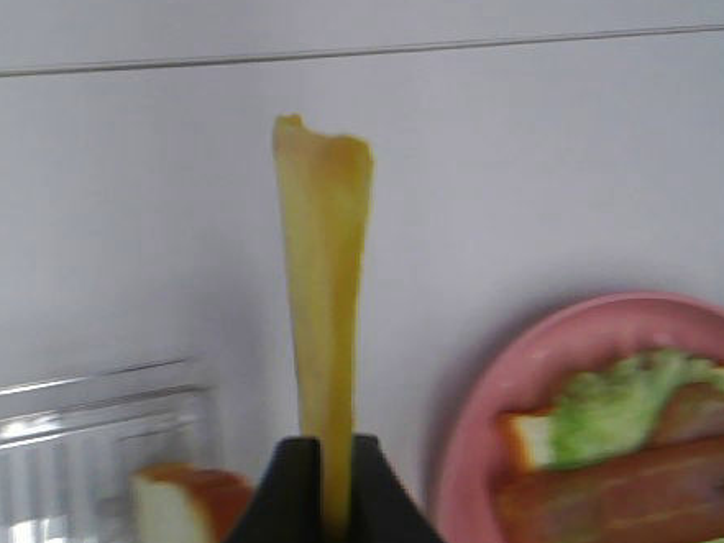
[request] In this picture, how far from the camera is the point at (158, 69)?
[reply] ~37.7 cm.
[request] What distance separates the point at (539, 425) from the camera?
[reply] ~36.2 cm.
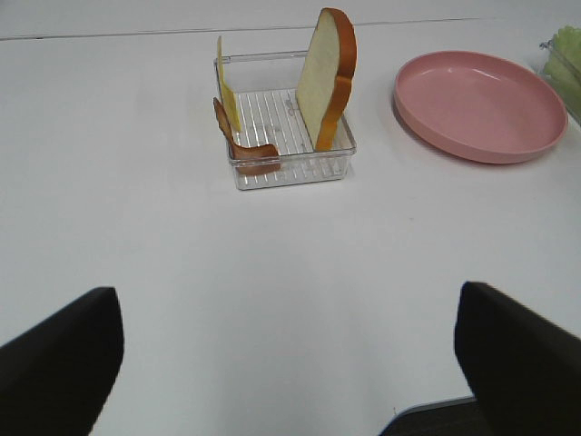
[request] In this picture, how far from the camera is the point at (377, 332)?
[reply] ~38.3 cm.
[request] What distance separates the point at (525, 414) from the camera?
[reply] ~9.1 cm.
